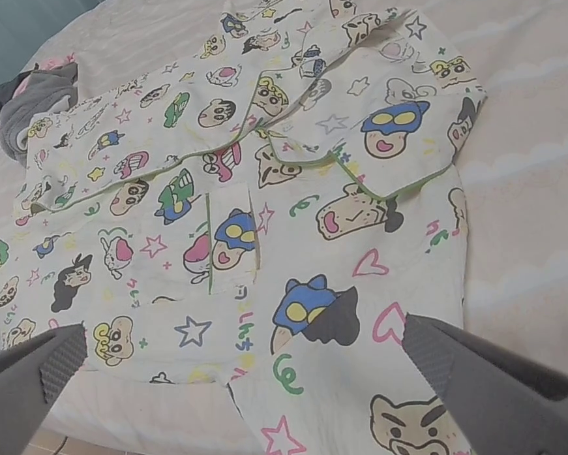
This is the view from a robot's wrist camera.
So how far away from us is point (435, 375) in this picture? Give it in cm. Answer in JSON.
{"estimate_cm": 9.4}
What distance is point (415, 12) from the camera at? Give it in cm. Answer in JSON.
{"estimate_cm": 29.1}
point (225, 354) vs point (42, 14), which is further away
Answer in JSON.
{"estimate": "point (42, 14)"}
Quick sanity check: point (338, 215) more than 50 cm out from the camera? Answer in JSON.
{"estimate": false}
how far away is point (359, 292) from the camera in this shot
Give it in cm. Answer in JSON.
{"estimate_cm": 19.6}
